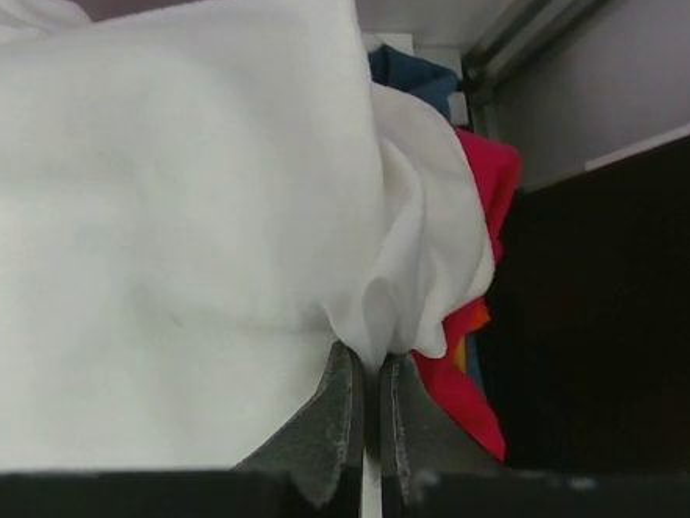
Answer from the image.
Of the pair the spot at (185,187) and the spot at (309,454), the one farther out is the spot at (185,187).
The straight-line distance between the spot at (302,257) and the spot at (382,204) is 2.4 centimeters.
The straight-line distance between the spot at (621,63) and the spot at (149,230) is 24.5 centimeters.
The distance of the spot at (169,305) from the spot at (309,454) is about 9.0 centimeters.
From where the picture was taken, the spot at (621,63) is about 29.3 centimeters away.
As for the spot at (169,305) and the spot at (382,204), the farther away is the spot at (169,305).
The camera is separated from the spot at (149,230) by 16.2 centimeters.
